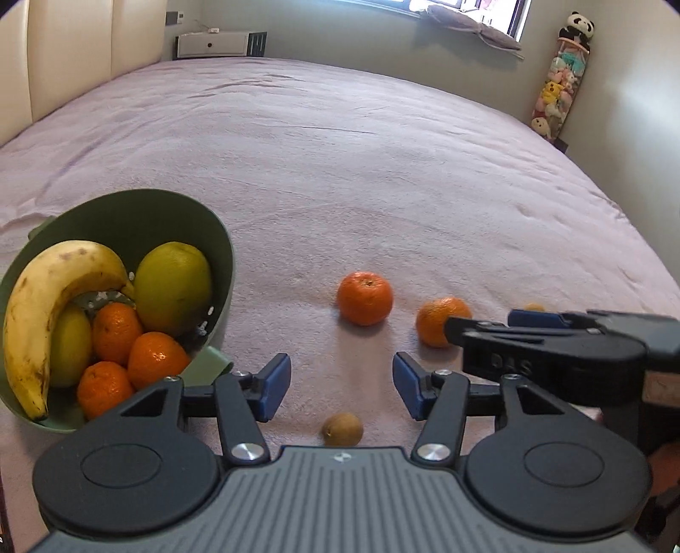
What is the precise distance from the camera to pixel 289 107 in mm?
638

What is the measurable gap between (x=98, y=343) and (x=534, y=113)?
2677 millimetres

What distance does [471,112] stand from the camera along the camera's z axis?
101.4cm

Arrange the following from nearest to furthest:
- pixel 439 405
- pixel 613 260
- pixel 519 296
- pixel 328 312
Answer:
pixel 439 405
pixel 328 312
pixel 519 296
pixel 613 260

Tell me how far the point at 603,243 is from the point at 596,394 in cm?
60.7

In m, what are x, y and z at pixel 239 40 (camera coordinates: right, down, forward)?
(-0.576, -1.378, 1.327)

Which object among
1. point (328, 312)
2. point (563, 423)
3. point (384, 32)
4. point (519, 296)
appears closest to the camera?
point (563, 423)

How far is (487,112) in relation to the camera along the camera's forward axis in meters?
1.125

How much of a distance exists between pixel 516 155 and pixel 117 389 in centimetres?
95.1

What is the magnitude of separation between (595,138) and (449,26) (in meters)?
1.224

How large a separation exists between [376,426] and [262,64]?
1.355 metres

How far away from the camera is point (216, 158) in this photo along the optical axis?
16.49 inches

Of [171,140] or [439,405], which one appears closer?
[439,405]

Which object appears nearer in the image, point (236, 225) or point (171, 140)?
point (236, 225)

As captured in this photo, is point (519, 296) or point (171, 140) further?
point (171, 140)

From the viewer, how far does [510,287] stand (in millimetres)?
326

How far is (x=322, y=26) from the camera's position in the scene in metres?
1.562

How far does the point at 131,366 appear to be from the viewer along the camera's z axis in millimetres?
162

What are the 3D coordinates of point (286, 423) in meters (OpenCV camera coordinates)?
(-0.037, 0.091, 0.193)

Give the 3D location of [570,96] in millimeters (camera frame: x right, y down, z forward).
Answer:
(1647, -1359, 1541)

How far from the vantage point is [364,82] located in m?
0.981

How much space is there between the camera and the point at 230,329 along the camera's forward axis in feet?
0.772

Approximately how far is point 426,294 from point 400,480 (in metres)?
0.257
